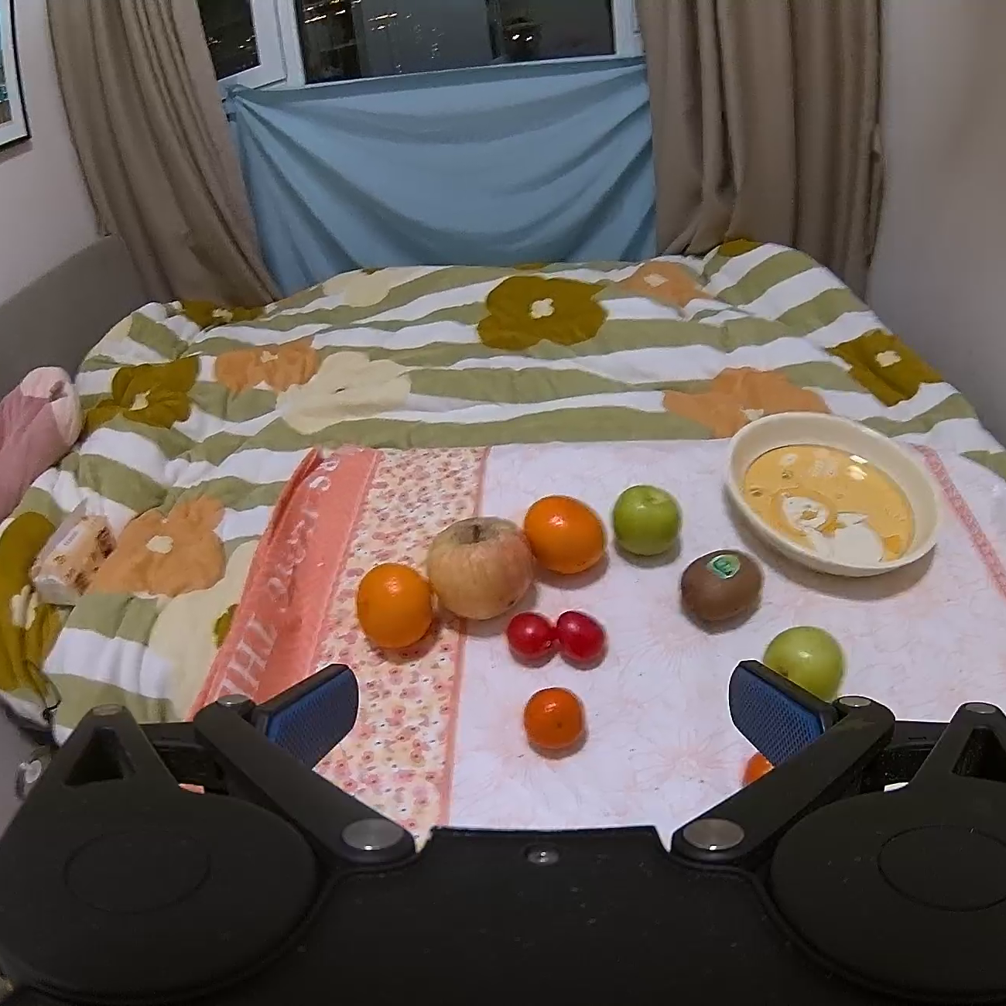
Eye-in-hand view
In this image, is the small orange at (x=554, y=720) narrower than 0.95 in?
A. Yes
B. No
Answer:
B
distance camera the small orange at (x=554, y=720)
A. 32 in
B. 8 in
C. 20 in
D. 13 in
Answer:
D
From where the camera stands, is the tan apple at (x=479, y=566) or the green apple at (x=803, y=661) closer?
A. the tan apple
B. the green apple
Answer:
B
